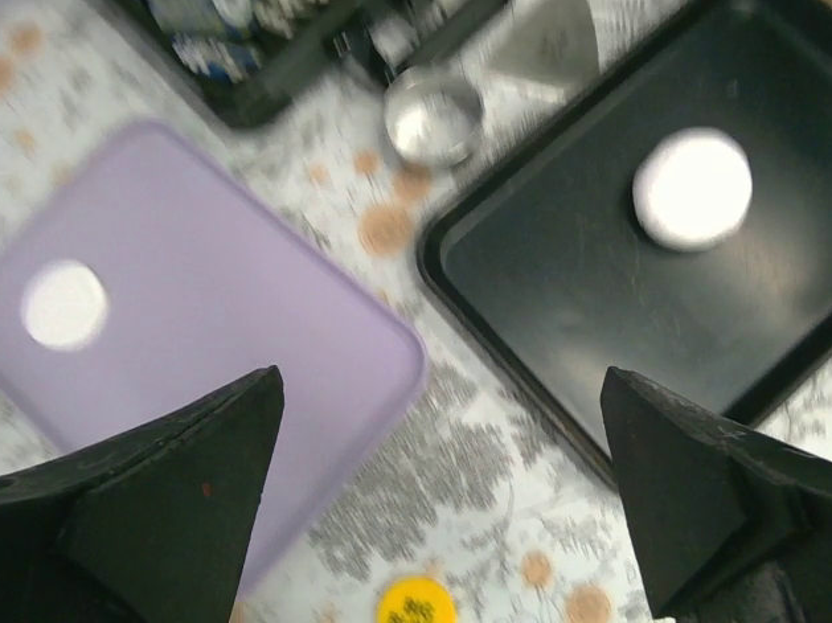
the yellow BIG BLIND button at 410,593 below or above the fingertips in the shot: below
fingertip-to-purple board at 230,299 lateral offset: left by 155 mm
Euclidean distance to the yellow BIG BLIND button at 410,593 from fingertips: 266 mm
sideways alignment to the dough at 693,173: right by 163 mm
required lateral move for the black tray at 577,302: right
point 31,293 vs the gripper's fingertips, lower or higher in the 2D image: higher
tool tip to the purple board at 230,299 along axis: 185 mm
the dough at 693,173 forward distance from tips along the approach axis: 228 mm
